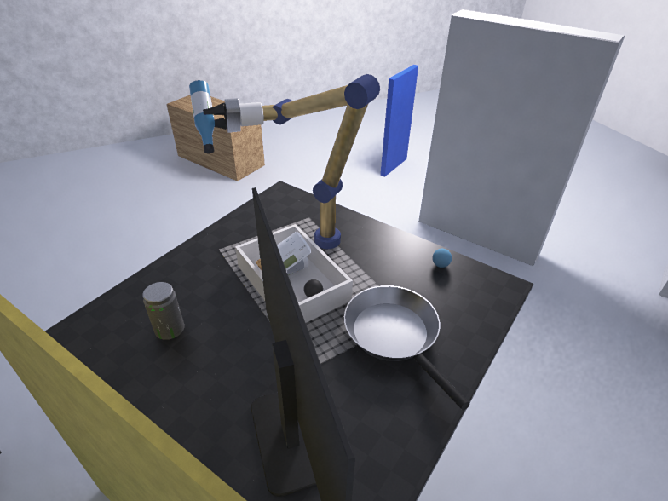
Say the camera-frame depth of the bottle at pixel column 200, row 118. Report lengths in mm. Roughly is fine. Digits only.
1401
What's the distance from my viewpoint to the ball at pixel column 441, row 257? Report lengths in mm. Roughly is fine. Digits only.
1341
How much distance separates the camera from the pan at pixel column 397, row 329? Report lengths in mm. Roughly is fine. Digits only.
1182
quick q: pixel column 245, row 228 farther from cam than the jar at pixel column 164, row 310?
yes
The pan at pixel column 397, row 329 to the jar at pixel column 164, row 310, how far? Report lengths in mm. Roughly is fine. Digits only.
576
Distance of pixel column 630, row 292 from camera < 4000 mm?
yes
